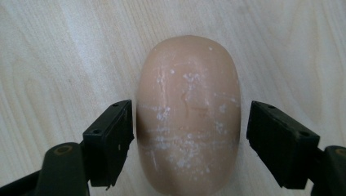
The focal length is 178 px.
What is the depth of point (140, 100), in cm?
8.1
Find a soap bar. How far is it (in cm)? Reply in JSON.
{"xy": [188, 110], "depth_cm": 7.4}
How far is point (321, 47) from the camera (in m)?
0.118
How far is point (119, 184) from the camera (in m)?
0.118
